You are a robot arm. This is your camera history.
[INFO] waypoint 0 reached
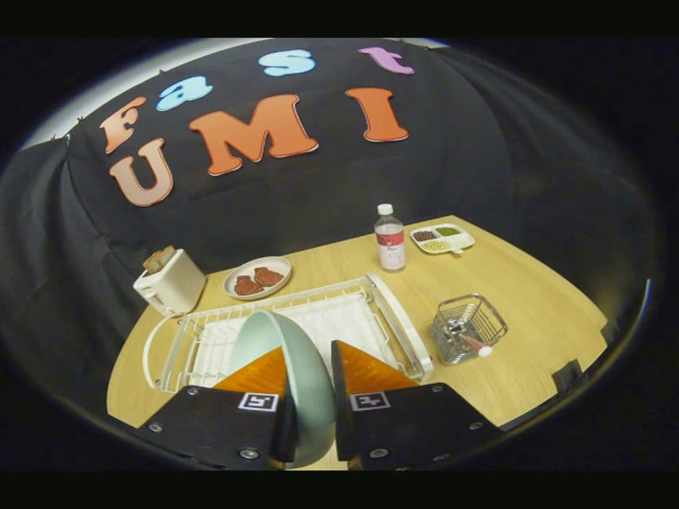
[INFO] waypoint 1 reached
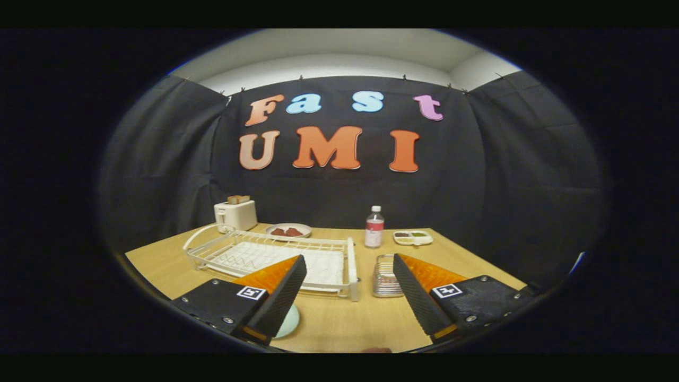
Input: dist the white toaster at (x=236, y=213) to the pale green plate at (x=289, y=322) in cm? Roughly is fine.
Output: 57 centimetres
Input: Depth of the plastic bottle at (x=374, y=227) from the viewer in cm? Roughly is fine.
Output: 56 centimetres
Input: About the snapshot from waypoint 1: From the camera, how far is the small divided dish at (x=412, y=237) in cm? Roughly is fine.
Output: 62 centimetres
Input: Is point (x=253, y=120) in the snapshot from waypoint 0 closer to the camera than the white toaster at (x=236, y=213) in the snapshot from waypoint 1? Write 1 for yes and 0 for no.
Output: 1
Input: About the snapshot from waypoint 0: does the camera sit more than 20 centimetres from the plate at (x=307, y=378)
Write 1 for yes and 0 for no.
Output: 0
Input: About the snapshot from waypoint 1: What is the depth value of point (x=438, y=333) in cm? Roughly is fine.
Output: 6 centimetres
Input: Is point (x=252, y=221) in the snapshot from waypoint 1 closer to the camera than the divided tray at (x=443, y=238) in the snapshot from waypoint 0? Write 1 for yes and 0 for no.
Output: 0
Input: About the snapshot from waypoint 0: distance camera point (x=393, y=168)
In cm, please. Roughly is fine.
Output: 68 centimetres
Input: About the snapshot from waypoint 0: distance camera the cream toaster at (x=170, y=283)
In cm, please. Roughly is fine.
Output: 50 centimetres
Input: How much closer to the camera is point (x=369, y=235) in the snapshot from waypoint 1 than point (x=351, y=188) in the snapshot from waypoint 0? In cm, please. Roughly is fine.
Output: 12 centimetres
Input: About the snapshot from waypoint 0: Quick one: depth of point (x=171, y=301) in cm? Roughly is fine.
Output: 51 centimetres
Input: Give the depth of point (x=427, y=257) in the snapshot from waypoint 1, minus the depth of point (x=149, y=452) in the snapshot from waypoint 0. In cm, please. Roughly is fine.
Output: 46 centimetres
